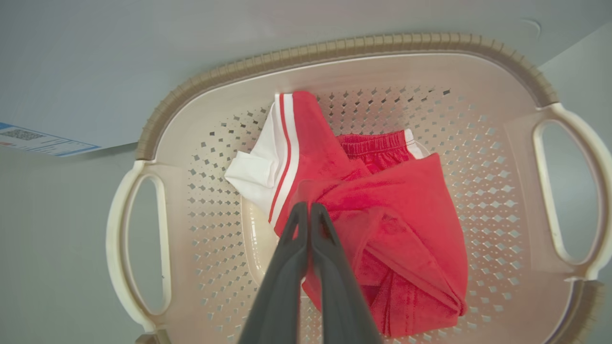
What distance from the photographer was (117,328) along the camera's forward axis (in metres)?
0.229

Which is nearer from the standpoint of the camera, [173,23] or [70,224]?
[173,23]

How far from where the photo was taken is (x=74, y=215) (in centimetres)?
23.2

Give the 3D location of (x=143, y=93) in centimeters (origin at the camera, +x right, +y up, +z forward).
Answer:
(-11.8, 6.5, 16.5)

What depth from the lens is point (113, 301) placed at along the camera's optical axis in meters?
0.232

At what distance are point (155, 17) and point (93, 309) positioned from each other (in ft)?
0.915

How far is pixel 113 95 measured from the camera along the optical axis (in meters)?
0.158

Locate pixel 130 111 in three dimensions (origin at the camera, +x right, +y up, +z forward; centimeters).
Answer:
(-13.7, 5.6, 17.7)

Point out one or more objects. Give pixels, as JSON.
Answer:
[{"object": "basket", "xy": [335, 50]}, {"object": "clothes", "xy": [406, 214]}, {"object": "blue-edged label", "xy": [38, 140]}]

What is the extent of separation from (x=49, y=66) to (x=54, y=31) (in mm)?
21

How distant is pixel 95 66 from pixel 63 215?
18.7 cm

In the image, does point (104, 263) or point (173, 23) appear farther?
point (104, 263)

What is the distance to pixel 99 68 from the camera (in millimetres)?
137

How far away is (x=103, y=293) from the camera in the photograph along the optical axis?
0.755ft

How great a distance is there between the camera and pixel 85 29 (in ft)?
0.383

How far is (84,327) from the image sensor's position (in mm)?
225

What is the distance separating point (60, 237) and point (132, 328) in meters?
0.120
